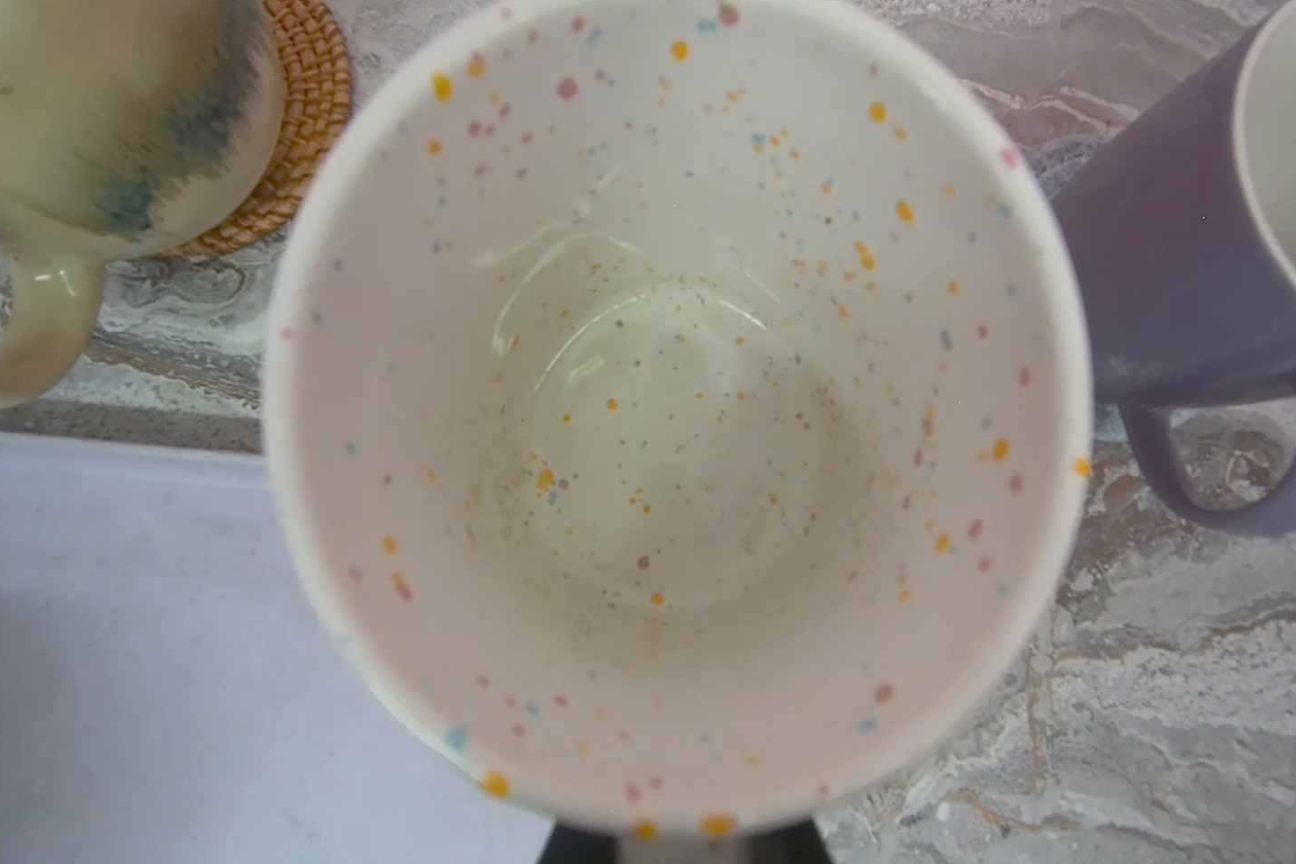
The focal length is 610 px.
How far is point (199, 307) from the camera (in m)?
0.196
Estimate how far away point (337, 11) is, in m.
0.215
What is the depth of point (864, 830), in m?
0.191
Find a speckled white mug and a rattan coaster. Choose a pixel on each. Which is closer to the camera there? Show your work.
Speckled white mug: pixel (676, 355), depth ≈ 14.7 cm
Rattan coaster: pixel (310, 40), depth ≈ 20.7 cm
Depths: 14.7 < 20.7
Answer: speckled white mug
